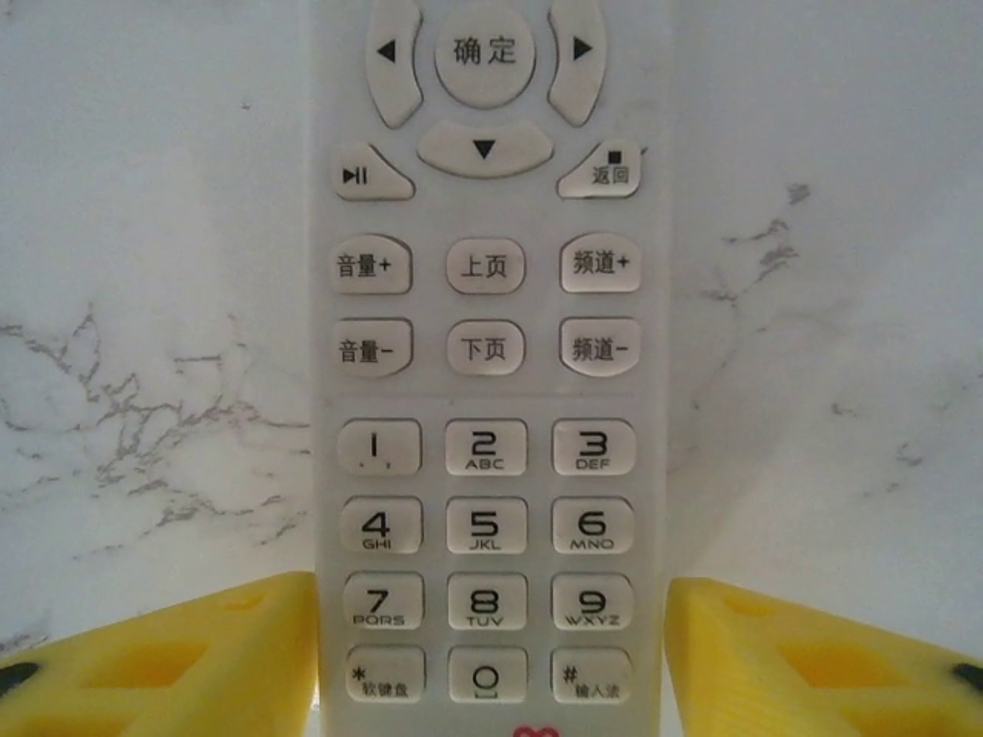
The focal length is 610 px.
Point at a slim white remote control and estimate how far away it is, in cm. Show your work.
Position in the image: (489, 234)
Opposite edges: (315, 368), (667, 368)
Span in the image = 667 − 315 = 352 px
True span ≈ 4.7 cm
Distance = focal length × true span / span in the image = 610 × 4.7 / 352 = 8.1 cm
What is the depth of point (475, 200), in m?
0.077
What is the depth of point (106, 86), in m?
0.096
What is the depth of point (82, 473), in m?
0.104
